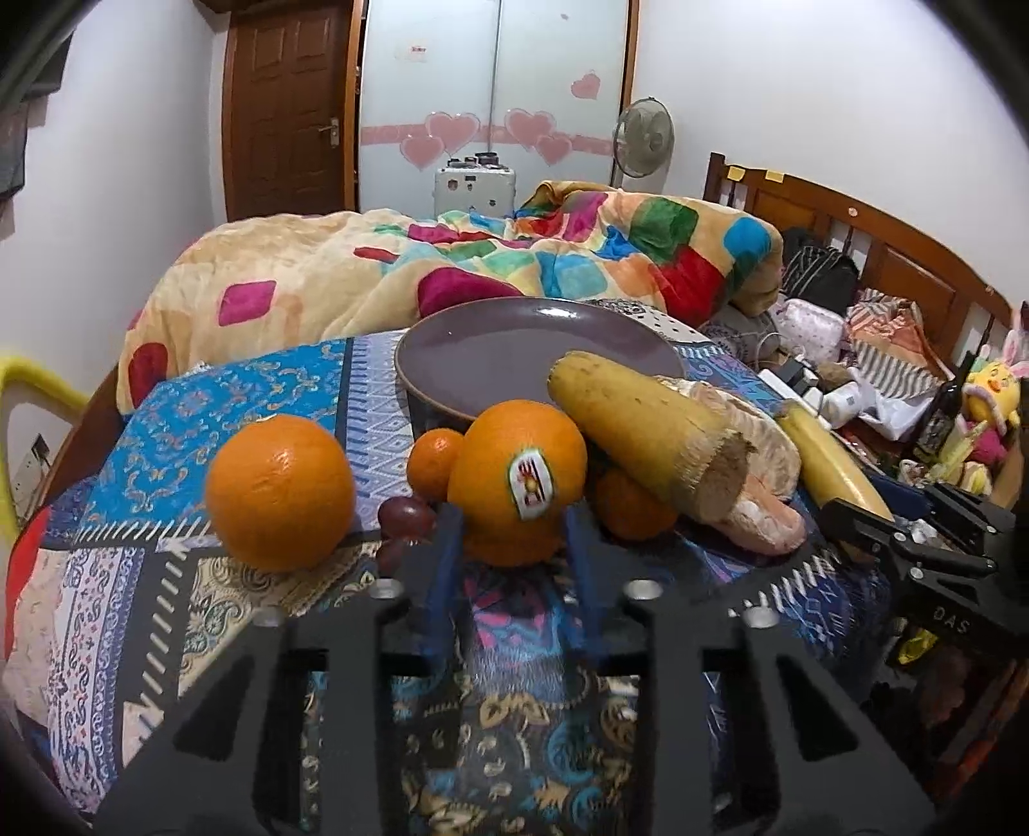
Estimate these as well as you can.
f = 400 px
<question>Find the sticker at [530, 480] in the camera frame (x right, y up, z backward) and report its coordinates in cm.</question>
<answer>(0.5, -2.0, -11.9)</answer>
